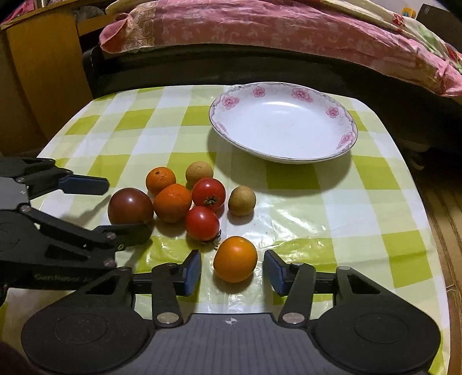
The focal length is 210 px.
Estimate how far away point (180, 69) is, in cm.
33.0
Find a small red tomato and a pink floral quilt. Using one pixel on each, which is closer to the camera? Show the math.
Small red tomato: at (209, 193), depth ≈ 17.5 cm
Pink floral quilt: at (311, 28), depth ≈ 26.2 cm
Compare the depths: 17.5 < 26.2
Closer to the camera: small red tomato
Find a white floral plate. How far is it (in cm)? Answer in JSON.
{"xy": [276, 121], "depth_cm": 26.2}
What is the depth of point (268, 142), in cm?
23.7
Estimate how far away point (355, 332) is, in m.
0.042
